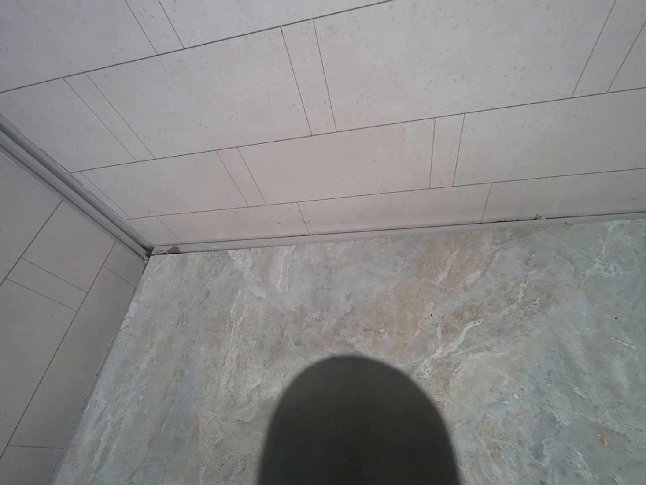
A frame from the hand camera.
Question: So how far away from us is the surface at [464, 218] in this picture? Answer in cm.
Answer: 54.5 cm

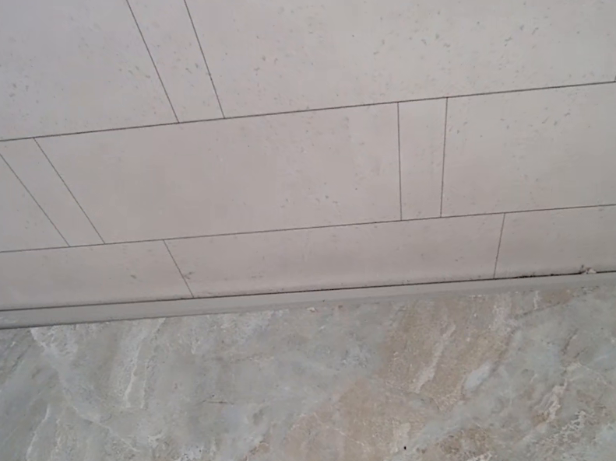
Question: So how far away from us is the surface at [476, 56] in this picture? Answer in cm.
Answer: 38.0 cm

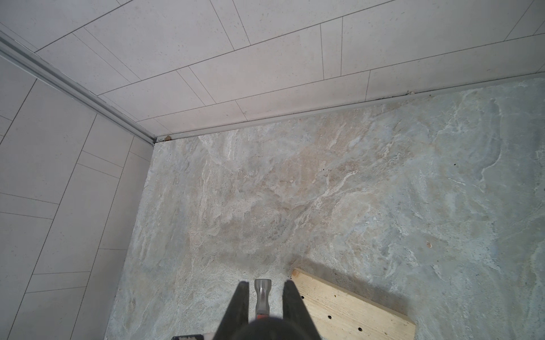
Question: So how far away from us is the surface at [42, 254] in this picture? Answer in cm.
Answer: 47.3 cm

